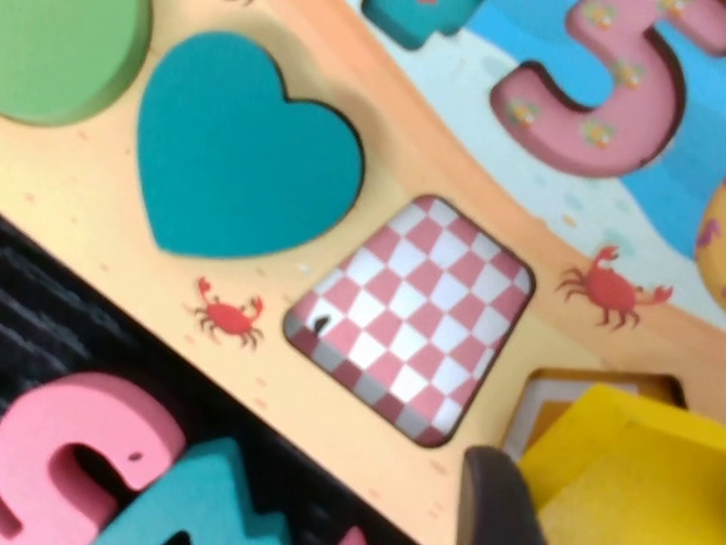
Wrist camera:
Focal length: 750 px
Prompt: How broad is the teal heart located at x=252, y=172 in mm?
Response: 36 mm

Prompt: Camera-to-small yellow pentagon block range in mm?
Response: 110 mm

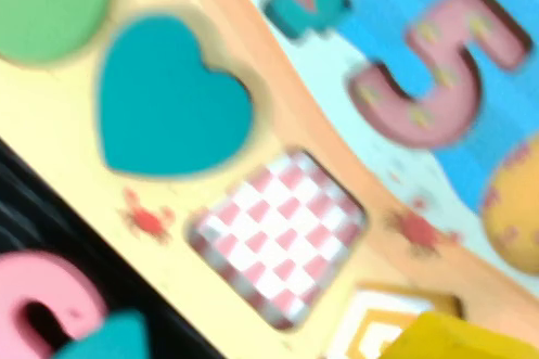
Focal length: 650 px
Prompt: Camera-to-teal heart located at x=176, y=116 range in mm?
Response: 147 mm

